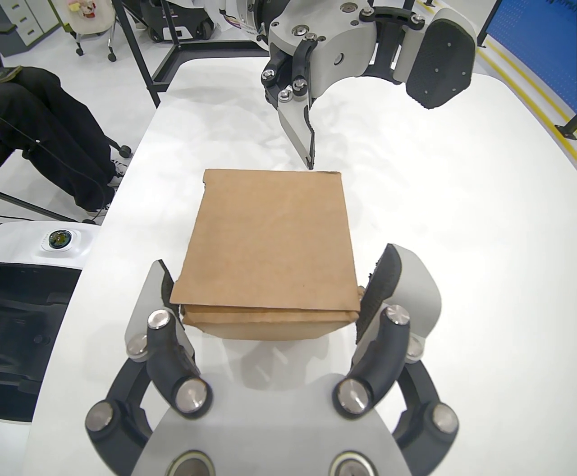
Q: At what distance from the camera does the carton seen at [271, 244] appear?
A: ~10.3 centimetres
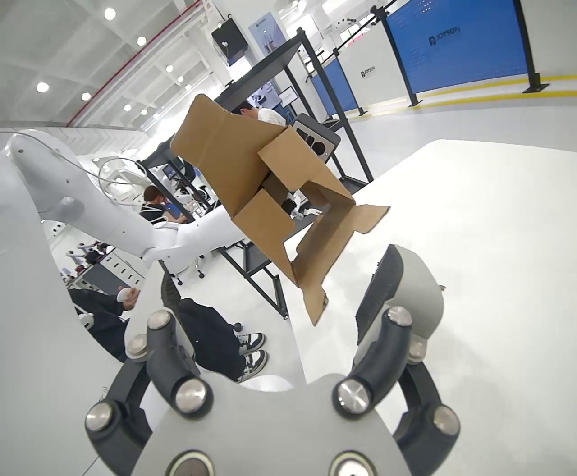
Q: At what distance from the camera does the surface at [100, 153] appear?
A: ~447.7 centimetres
